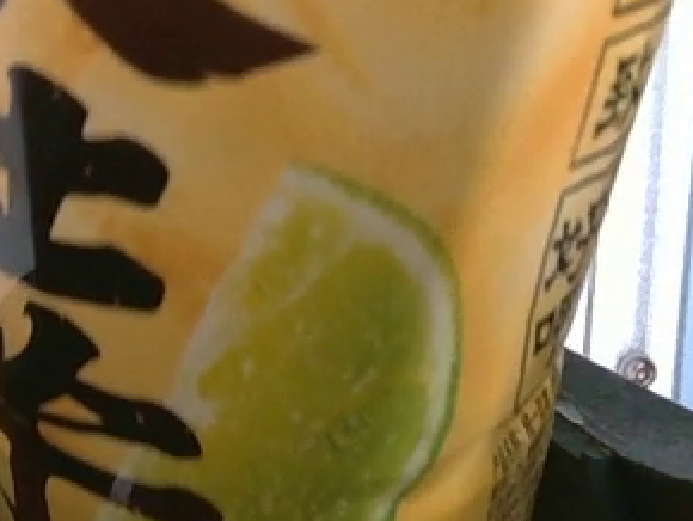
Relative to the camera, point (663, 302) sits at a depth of 12.6 inches.
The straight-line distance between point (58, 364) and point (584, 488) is 1.7 inches.
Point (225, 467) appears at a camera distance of 2.7 inches.
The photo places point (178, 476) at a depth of 2.8 inches.
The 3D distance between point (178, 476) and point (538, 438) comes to 1.2 inches.
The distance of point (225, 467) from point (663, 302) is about 10.8 inches.
